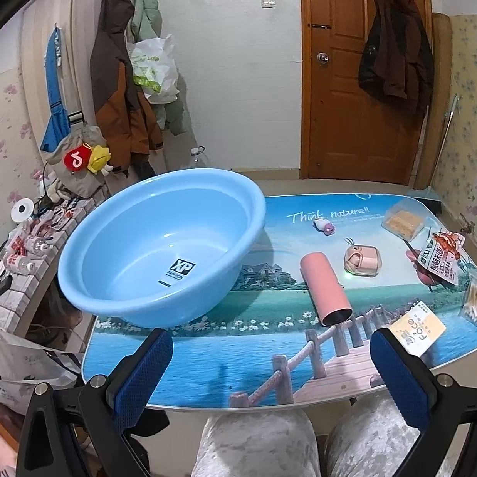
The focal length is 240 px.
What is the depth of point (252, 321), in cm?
25.6
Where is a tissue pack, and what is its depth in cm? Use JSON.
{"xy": [422, 331], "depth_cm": 20.7}
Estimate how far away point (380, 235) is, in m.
0.361
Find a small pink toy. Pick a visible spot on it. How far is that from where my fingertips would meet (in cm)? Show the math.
Where the fingertips would meet: at (270, 322), depth ≈ 13.1 cm
Small pink toy: at (324, 226), depth ≈ 35.6 cm
Forward = object depth − fingertip depth = 35.6 − 13.1 = 22.5 cm
Right of the fingertips ≈ 8.3 cm
Down from the fingertips ≈ -8.8 cm
Distance = √(forward² + right² + down²) = √(22.5² + 8.3² + (-8.8)²) = 25.5 cm
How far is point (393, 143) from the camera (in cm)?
144.1
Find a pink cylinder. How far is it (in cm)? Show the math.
Pixel: (325, 289)
Opposite edges: (309, 295), (339, 282)
Apparent size = √((339 − 309)² + (295 − 282)²) = 33 px
Physical size ≈ 3.6 cm
Distance = focal length × physical size ÷ apparent size = 240 × 3.6 ÷ 33 = 26.2 cm
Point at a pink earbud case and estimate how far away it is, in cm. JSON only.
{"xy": [360, 259], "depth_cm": 28.5}
